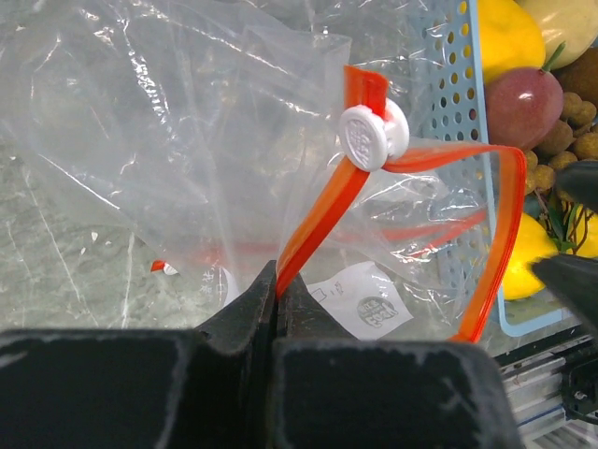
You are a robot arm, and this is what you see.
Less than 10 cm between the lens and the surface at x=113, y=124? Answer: no
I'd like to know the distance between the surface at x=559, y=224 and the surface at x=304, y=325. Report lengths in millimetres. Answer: 317
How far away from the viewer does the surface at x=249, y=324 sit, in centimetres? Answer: 8.0
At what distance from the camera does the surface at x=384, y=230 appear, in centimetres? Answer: 32.9
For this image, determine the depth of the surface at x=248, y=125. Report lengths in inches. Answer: 11.4
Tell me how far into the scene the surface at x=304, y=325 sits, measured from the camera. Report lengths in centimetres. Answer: 8.1
